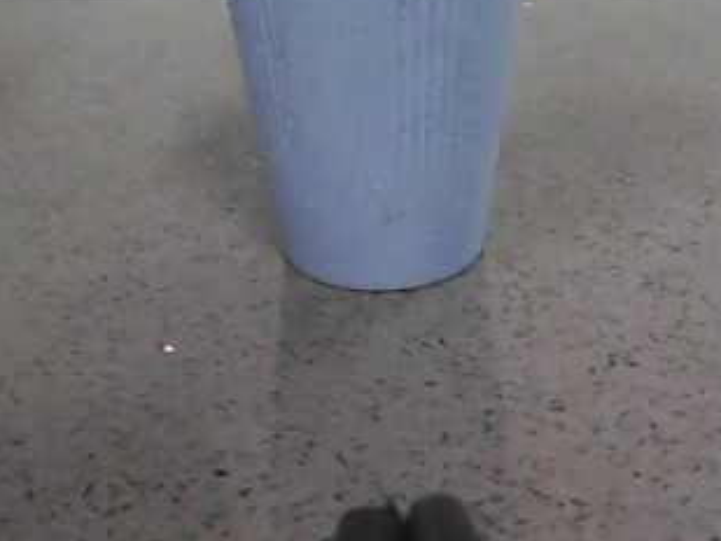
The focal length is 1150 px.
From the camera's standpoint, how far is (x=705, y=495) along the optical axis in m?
0.224

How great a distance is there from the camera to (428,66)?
0.856ft

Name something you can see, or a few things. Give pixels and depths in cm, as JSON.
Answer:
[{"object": "grey speckled counter", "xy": [687, 327], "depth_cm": 27.8}, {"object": "pale-blue ribbed cup", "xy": [372, 47], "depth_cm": 25.6}]

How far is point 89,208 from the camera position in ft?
1.152

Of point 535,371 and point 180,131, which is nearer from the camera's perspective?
point 535,371

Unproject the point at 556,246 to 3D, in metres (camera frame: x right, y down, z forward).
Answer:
(0.055, -0.007, 0.318)

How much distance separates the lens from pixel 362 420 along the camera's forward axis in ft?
0.814

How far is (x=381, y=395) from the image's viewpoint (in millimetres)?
256

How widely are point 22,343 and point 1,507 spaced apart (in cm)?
6.2

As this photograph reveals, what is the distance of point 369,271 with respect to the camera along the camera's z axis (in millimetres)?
293

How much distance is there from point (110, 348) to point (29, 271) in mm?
51

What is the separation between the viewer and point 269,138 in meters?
0.288

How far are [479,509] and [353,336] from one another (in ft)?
0.226

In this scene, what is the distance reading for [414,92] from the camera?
264 millimetres

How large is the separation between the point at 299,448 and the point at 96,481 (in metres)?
0.041

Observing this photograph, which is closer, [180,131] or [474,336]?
[474,336]

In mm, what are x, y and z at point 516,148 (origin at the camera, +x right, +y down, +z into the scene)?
(53, -41, 386)

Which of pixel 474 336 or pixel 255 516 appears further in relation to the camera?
pixel 474 336
